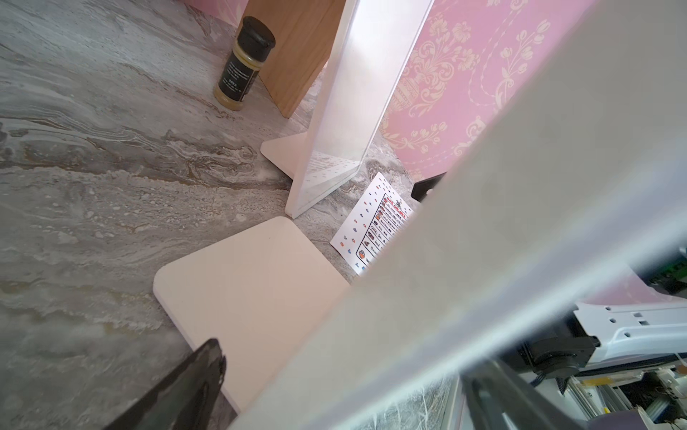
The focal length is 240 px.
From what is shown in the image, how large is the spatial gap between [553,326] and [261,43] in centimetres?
53.4

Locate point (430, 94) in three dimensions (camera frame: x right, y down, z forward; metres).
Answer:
(0.260, -0.318, 0.702)

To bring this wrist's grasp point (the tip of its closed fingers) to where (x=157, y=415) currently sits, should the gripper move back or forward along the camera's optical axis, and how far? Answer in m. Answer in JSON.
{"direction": "back", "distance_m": 0.033}

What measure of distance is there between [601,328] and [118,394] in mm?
523

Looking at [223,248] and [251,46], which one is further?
[251,46]

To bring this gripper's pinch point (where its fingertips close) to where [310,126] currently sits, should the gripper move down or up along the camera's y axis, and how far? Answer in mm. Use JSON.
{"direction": "up", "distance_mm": 129}

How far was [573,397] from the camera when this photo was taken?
0.619 m

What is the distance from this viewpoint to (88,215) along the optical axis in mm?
176

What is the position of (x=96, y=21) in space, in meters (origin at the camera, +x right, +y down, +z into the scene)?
(-0.276, -0.200, 0.270)

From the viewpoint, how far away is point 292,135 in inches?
15.60

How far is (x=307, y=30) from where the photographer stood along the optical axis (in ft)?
1.201

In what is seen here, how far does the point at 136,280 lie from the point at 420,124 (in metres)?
0.741

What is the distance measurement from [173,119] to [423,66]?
675 mm

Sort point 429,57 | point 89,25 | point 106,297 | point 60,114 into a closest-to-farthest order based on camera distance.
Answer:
point 106,297 → point 60,114 → point 89,25 → point 429,57

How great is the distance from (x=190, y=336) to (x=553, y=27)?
2.763 ft

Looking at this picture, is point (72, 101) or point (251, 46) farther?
point (251, 46)

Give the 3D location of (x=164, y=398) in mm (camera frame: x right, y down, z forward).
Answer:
(-48, 48, 66)

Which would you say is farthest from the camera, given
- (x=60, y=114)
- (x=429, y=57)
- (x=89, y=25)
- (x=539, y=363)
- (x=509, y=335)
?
(x=429, y=57)

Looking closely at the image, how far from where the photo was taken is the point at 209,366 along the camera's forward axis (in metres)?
0.086

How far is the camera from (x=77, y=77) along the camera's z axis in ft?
0.732

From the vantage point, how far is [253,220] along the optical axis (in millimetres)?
269

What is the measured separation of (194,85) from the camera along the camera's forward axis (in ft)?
1.046

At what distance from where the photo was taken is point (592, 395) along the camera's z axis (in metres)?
0.715

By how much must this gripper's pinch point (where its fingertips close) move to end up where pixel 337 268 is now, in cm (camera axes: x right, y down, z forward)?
(-0.4, 2.0, 22.1)

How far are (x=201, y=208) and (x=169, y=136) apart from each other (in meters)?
0.086

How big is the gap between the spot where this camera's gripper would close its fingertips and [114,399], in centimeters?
14.8

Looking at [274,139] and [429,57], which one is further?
[429,57]
